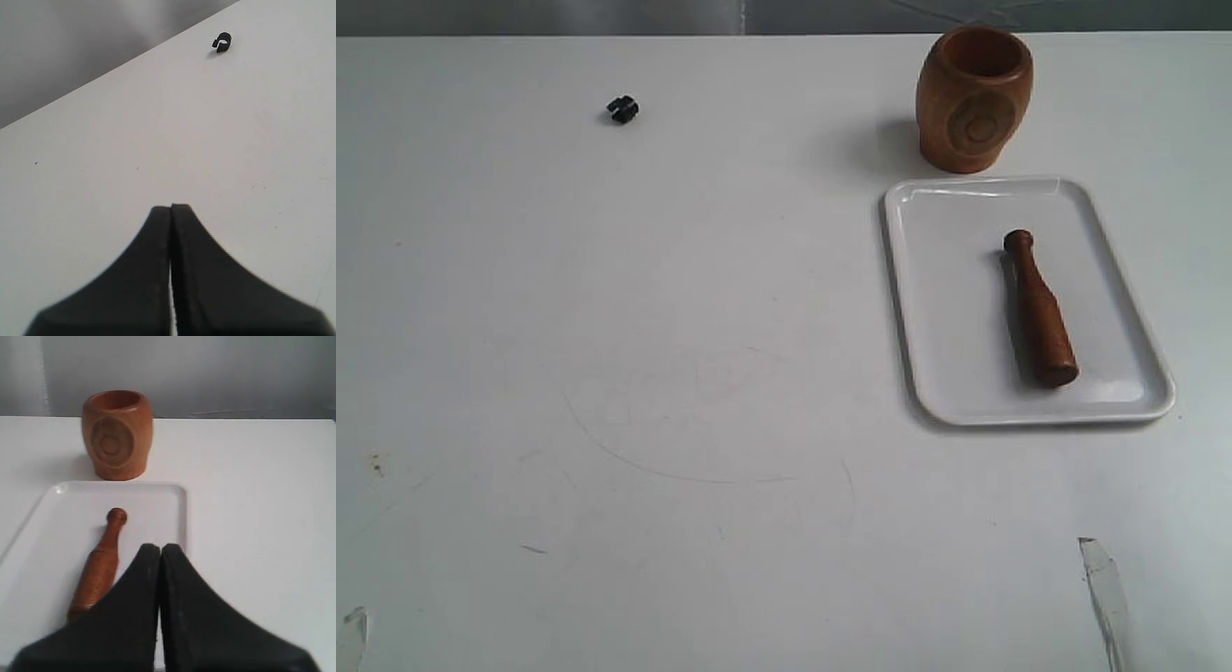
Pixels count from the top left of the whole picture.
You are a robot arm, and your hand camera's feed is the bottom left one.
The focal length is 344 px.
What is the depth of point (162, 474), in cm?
55.0
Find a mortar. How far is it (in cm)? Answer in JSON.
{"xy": [117, 433], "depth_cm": 48.1}
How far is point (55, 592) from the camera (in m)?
0.353
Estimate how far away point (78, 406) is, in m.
0.813
